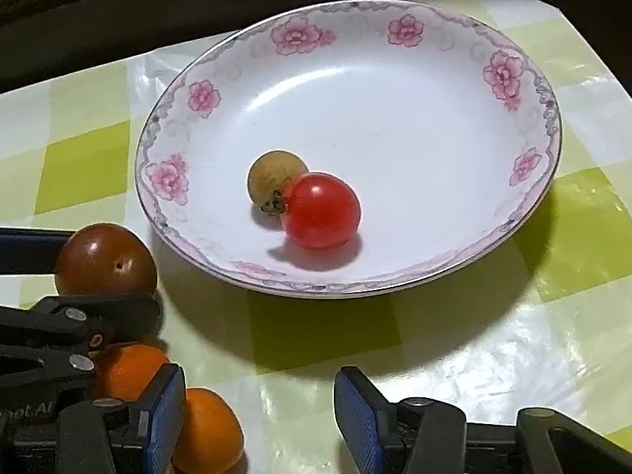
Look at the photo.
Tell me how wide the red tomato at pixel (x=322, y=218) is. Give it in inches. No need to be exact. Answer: 1 inch
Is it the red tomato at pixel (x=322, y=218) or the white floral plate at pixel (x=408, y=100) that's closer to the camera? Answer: the red tomato
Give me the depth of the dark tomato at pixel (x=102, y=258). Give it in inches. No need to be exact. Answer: 8 inches
